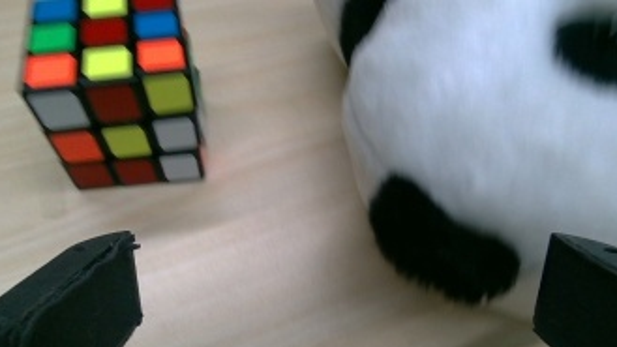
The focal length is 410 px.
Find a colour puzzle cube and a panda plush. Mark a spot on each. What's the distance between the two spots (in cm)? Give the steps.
Colour puzzle cube: pixel (111, 89), depth ≈ 13.8 cm
Panda plush: pixel (520, 102), depth ≈ 9.3 cm
Offset across the image ≈ 11.6 cm
Depth offset = 13.8 - 9.3 = 4.5 cm
Straight-line distance = sqrt(offset across the image^2 + depth offset^2) = sqrt(11.6^2 + 4.5^2) = 12.4 cm
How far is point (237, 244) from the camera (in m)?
0.17
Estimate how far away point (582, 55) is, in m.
0.09
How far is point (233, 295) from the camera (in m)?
0.16
